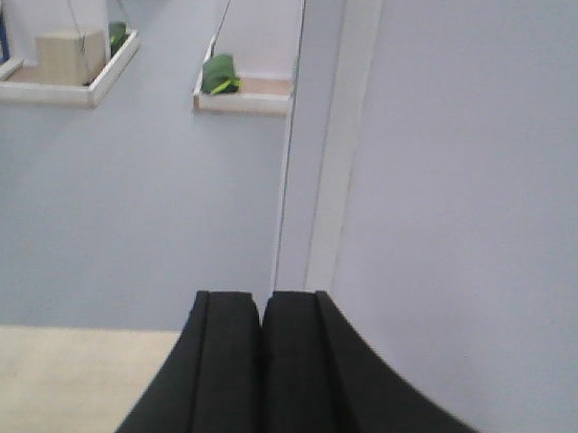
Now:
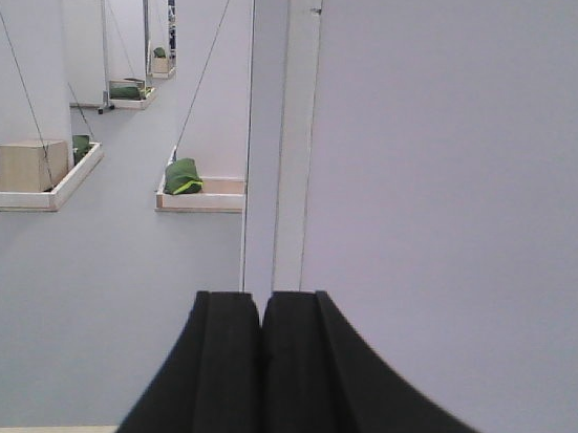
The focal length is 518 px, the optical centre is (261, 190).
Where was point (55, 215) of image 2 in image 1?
[93, 112]
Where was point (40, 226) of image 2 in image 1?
[79, 123]
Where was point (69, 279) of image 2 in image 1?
[109, 180]
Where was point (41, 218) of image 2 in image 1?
[80, 114]
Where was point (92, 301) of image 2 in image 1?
[131, 204]
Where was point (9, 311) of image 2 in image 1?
[53, 211]
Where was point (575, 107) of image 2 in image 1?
out of view
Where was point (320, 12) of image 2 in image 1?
out of view
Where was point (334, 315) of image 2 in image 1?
on the gripper
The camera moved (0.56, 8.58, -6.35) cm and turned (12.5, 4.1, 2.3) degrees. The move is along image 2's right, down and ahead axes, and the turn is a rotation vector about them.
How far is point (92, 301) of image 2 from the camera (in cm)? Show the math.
Same point in image 1: (131, 204)
Lens distortion: small
Without the rotation = (131, 204) rotated by (-12.5, -4.1, -2.3) degrees = (89, 328)
Parallax in y = 328 - 301 = 27 px
Pixels from centre = 328 - 190 = 138 px
Depth = (focal length · move down - pixels from centre · move ahead) / parallax = (518 · 8.58 - 138 · (-6.35)) / 27 = (4444.44 - (-876.3)) / 27 = 5320.74 / 27 = 197.1 cm
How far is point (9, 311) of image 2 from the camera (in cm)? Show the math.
Same point in image 1: (53, 211)
Lens distortion: small
Without the rotation = (53, 211) rotated by (-12.5, -4.1, -2.3) degrees = (3, 340)
Parallax in y = 340 - 311 = 29 px
Pixels from centre = 340 - 190 = 150 px
Depth = (focal length · move down - pixels from centre · move ahead) / parallax = (518 · 8.58 - 150 · (-6.35)) / 29 = (4444.44 - (-952.5)) / 29 = 5396.94 / 29 = 186.1 cm
